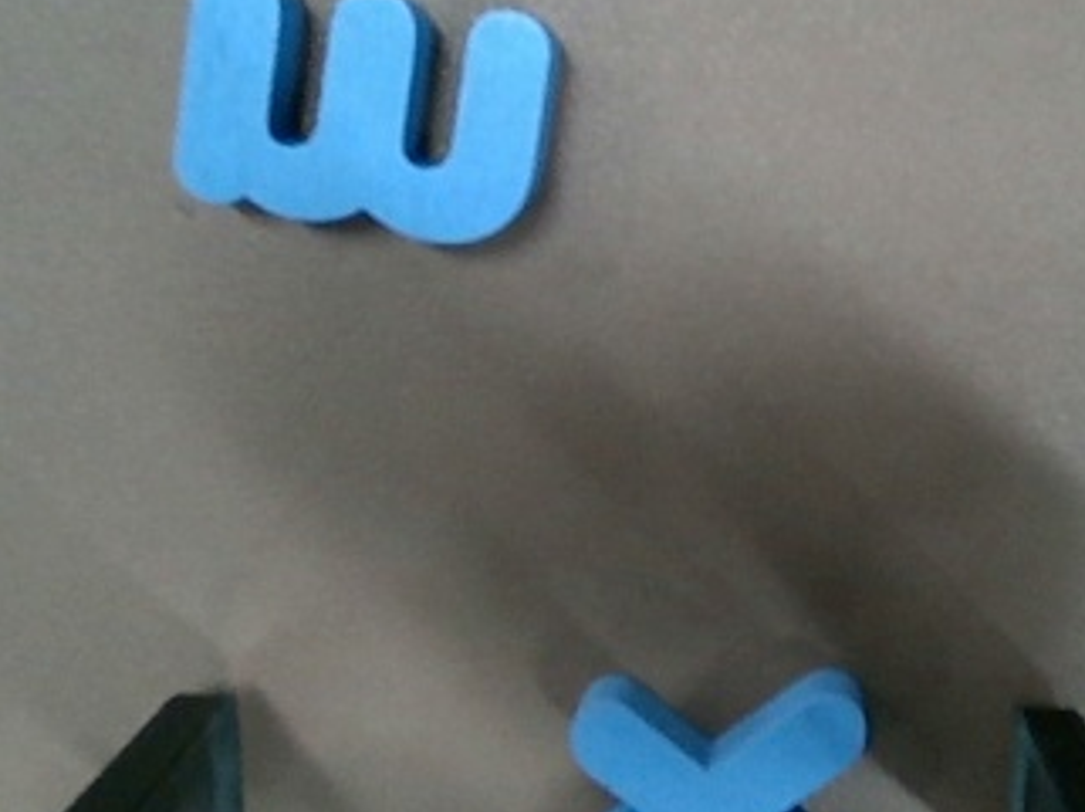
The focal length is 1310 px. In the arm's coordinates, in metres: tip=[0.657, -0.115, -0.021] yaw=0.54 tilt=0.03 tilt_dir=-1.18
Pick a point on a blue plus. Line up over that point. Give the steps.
Blue plus: at (718, 803)
Where the gripper would land: (628, 767)
Gap right in the picture ≈ 0.012 m
Gap up in the picture ≈ 0.007 m (as if seen from straight overhead; perspective puts the point's pixel below the landing spot)
Picture right, in the arm's axes = (cos(yaw), sin(yaw)) = (cos(0.54), sin(0.54)) = (0.858, 0.514)
Picture up, in the arm's axes = (-sin(yaw), cos(yaw)) = (-0.514, 0.858)
Move = gap right × picture right + gap up × picture up = 0.012 × (0.858, 0.514) + 0.007 × (-0.514, 0.858) = (0.007, 0.012) m
New position = tip + move = (0.657, -0.115) + (0.007, 0.012) = (0.664, -0.103) m
Length of the move = √(0.007² + 0.012²) = 0.014 m
Lined up already (within 0.02 m)? 0.014 < 0.02, so yes
